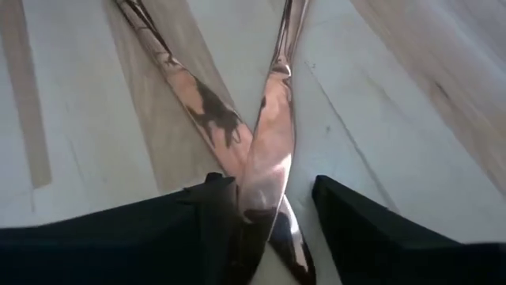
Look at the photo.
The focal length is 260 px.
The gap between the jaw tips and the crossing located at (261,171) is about 0.7 inches.
